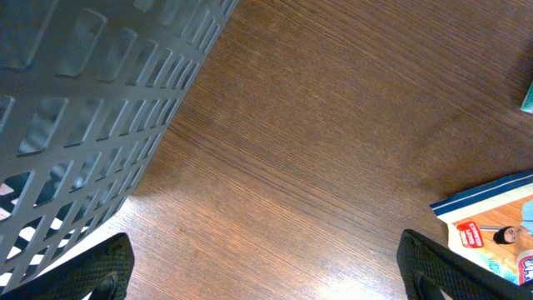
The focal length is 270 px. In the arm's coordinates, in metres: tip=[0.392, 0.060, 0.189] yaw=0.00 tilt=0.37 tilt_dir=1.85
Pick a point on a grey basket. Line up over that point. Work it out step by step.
Grey basket: pixel (102, 57)
Where the gripper would land: (285, 163)
Offset right in the picture ≈ -0.073 m
Offset up in the picture ≈ 0.070 m
Picture right, in the arm's axes = (cos(yaw), sin(yaw)) = (cos(0.00), sin(0.00)) = (1.000, 0.000)
Picture up, in the arm's axes = (-sin(yaw), cos(yaw)) = (0.000, 1.000)
Move = offset right × picture right + offset up × picture up = -0.073 × (1.000, 0.000) + 0.070 × (0.000, 1.000) = (-0.073, 0.070) m
New position = tip + move = (0.392, 0.060) + (-0.073, 0.070) = (0.319, 0.130) m
Length of the move = √((-0.073)² + 0.070²) = 0.101 m
Lined up before the move (within 0.02 m)? 0.101 ≥ 0.02, so no
